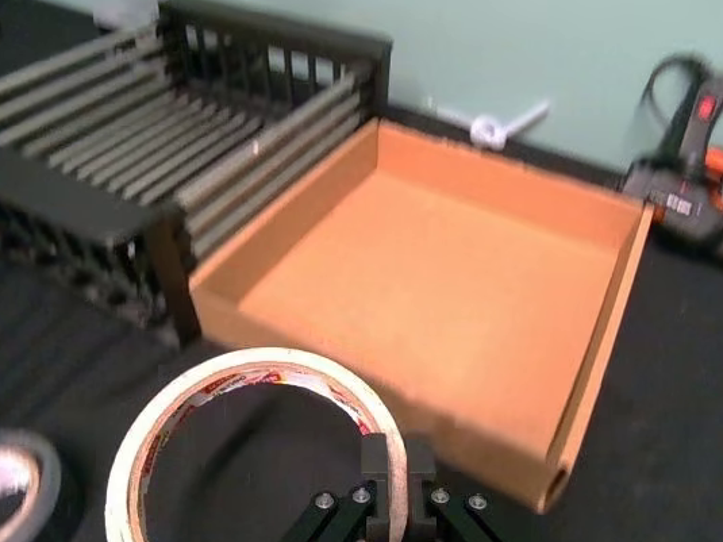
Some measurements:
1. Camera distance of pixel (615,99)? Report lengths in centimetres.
39.7 centimetres
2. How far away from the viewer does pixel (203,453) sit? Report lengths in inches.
9.8 inches
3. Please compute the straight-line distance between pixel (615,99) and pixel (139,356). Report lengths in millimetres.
374 millimetres
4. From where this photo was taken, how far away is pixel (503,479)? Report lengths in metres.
0.227 metres
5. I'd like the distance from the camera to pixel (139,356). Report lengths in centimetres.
29.0 centimetres
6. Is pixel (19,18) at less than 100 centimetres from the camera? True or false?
true
